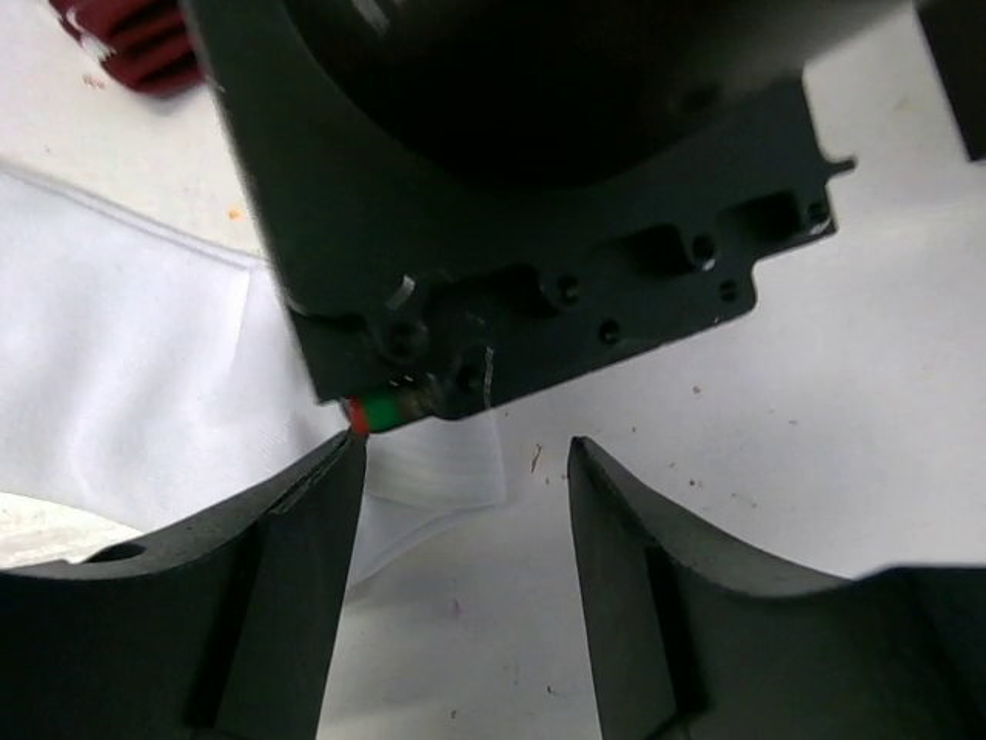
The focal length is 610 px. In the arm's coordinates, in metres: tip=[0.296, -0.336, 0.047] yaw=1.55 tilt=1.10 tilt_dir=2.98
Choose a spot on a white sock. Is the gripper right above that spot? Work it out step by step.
White sock: at (449, 470)
Spot straight below the gripper: (439, 455)
Error right in the picture ≈ 0.002 m
Error up in the picture ≈ -0.005 m
Picture right, in the arm's axes = (cos(yaw), sin(yaw)) = (cos(1.55), sin(1.55)) = (0.021, 1.000)
Picture up, in the arm's axes = (-sin(yaw), cos(yaw)) = (-1.000, 0.021)
Move = error right × picture right + error up × picture up = 0.002 × (0.021, 1.000) + (-0.005) × (-1.000, 0.021) = (0.005, 0.002) m
Target = tip + move = (0.296, -0.336) + (0.005, 0.002) = (0.301, -0.334) m
Distance to move = √(0.005² + 0.002²) = 0.005 m
Lined up (within 0.02 m)? 0.005 < 0.02, so yes
